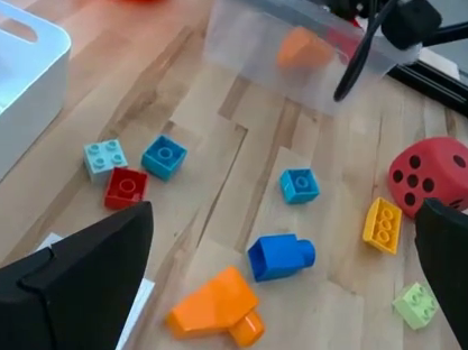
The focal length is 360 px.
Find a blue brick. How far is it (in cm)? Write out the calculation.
Pixel: (282, 254)
Edge pixels: (250, 261), (314, 249)
Size in pixels = √((314 − 250)² + (261 − 249)²) = 65 px
Real size ≈ 6.2 cm
Distance = focal length × real size / size in pixels = 360 × 6.2 / 65 = 34.3 cm
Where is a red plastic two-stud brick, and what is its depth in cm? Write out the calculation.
Pixel: (125, 193)
Edge pixels: (108, 185), (143, 195)
Size in pixels = √((143 − 108)² + (195 − 185)²) = 36 px
Real size ≈ 3.3 cm
Distance = focal length × real size / size in pixels = 360 × 3.3 / 36 = 33.0 cm
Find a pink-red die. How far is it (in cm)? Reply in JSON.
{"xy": [437, 171], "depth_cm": 41.2}
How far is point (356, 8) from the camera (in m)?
0.39
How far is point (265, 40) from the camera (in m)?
0.45
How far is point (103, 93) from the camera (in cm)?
40.1
